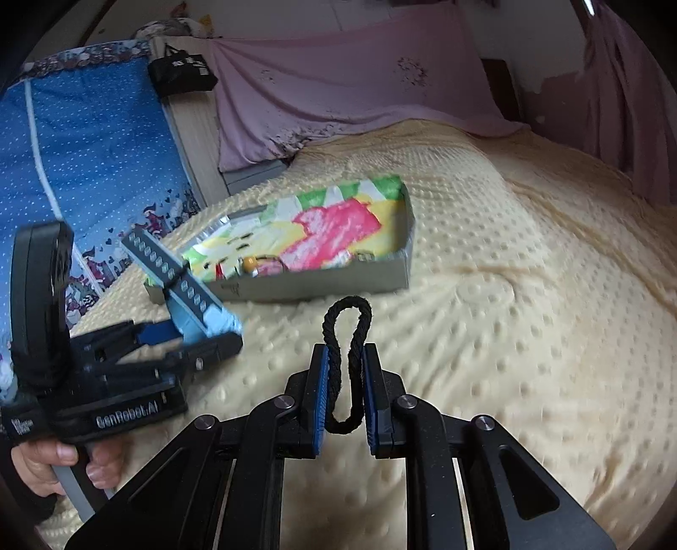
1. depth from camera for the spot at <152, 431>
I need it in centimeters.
Its depth is about 13.9cm.
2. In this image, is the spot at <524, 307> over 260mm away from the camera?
no
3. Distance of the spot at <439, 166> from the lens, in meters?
0.520m.
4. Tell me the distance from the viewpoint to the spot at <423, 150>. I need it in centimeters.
72.5cm from the camera.
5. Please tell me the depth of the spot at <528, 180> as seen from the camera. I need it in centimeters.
Roughly 51.2cm.
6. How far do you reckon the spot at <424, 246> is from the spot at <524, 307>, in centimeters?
It comes to 13.0cm.
